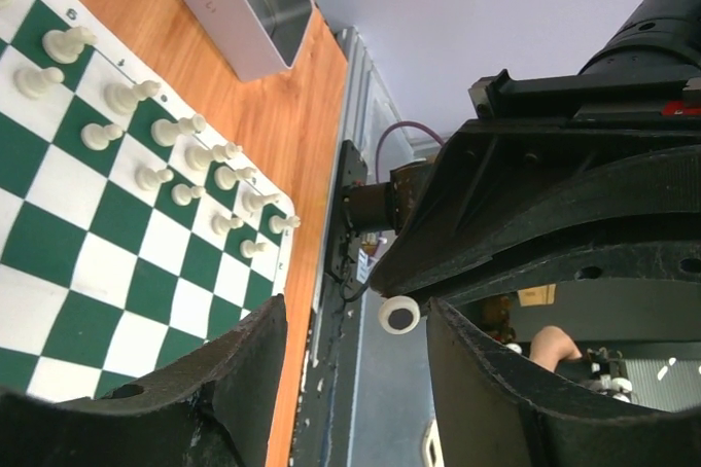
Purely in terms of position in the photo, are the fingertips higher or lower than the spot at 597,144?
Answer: Lower
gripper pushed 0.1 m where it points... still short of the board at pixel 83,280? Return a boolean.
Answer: False
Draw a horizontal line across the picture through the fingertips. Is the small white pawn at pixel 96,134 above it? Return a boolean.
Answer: True
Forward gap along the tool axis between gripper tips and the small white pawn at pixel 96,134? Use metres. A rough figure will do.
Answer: 0.14 m
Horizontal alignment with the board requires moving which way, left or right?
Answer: Left
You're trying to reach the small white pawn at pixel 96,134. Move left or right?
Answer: Left
